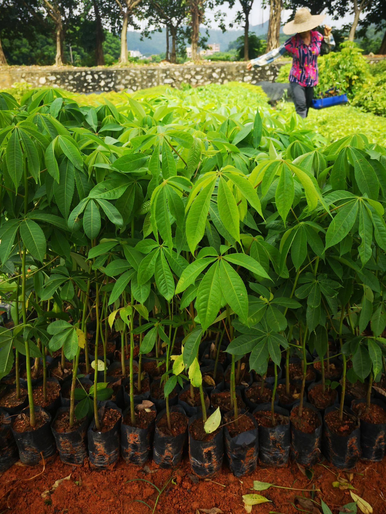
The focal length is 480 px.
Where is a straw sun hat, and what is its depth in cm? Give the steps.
Pixel: (303, 21)
Endpoints: (282, 29), (324, 14)
Apparent size = sqrt((324 - 282)**2 + (29 - 14)**2) = 45 px
Physical size ~ 41.0 cm
Distance = focal length * physical size / apparent size = 480 * 41.0 / 45 = 437.3 cm
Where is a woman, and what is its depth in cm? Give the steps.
Pixel: (301, 56)
Endpoints: (296, 112), (305, 7)
Apparent size = sqrt((305 - 296)**2 + (112 - 7)**2) = 105 px
Physical size ~ 99.7 cm
Distance = focal length * physical size / apparent size = 480 * 99.7 / 105 = 455.8 cm
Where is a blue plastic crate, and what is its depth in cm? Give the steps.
Pixel: (329, 102)
Endpoints: (311, 106), (347, 98)
Apparent size = sqrt((347 - 311)**2 + (106 - 98)**2) = 37 px
Physical size ~ 38.3 cm
Distance = focal length * physical size / apparent size = 480 * 38.3 / 37 = 496.9 cm
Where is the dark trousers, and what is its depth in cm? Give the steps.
Pixel: (301, 98)
Endpoints: (296, 82), (306, 117)
Apparent size = sqrt((306 - 296)**2 + (117 - 82)**2) = 36 px
Physical size ~ 35.3 cm
Distance = focal length * physical size / apparent size = 480 * 35.3 / 36 = 470.7 cm
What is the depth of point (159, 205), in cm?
172.9
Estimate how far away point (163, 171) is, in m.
1.781
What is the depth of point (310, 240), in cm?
182.1
